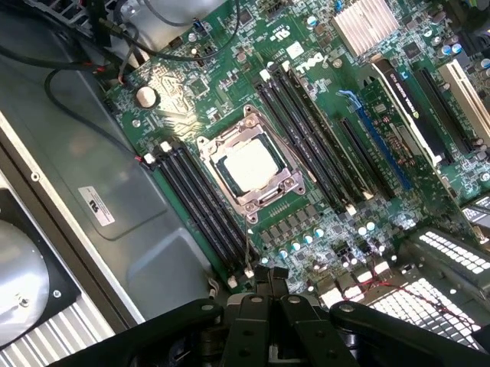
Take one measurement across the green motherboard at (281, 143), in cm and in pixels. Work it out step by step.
Real span ≈ 29.8 cm
Endpoints: (155, 179), (457, 95)
Apparent span = √((457 - 155)² + (179 - 95)²) = 313 px
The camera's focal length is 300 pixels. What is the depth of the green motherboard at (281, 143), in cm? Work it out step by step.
Depth = focal length × real span / apparent span = 300 × 29.8 / 313 = 28.6 cm
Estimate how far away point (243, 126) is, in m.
0.29
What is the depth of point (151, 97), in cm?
29.7
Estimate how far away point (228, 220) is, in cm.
30.5
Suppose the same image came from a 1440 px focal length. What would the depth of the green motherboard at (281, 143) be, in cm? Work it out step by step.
Depth = focal length × real span / apparent span = 1440 × 29.8 / 313 = 137.1 cm
